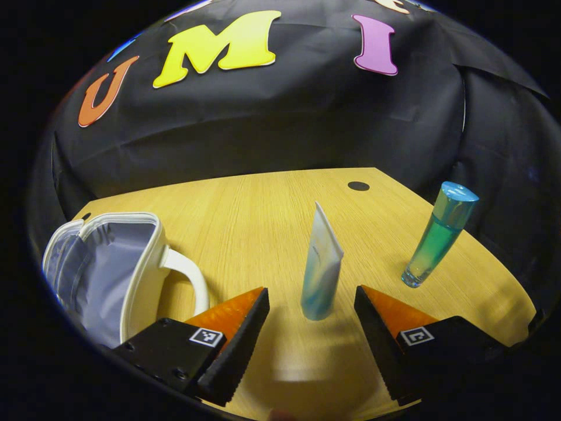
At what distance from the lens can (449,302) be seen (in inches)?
4.78

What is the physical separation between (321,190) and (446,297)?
32.4 cm

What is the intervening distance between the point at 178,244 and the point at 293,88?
451 mm

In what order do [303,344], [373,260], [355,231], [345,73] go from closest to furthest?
[303,344] → [373,260] → [355,231] → [345,73]

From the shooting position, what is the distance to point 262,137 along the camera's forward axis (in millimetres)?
439

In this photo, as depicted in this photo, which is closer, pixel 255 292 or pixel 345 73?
pixel 255 292

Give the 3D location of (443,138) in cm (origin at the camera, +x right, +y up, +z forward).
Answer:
(53.3, 29.1, 39.9)

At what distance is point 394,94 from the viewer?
14.36 inches

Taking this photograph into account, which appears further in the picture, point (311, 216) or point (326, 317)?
point (311, 216)

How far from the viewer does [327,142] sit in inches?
18.29

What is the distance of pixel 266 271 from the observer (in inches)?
8.41

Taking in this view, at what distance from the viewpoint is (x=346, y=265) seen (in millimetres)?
208

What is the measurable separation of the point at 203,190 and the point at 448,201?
46.5 cm

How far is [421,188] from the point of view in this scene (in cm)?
52.6

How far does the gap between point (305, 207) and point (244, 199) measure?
0.13m

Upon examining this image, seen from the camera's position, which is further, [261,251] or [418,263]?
[261,251]

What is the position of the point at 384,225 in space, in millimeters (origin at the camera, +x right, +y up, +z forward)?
(167, -28, 266)

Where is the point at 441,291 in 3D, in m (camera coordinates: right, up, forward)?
(0.187, -0.114, 0.138)

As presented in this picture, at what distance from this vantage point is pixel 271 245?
25.3 cm

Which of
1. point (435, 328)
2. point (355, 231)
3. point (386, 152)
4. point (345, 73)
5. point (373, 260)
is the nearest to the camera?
point (435, 328)

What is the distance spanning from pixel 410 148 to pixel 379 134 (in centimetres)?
13.0

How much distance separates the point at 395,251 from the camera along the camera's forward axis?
21.3 cm

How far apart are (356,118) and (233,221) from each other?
0.43m
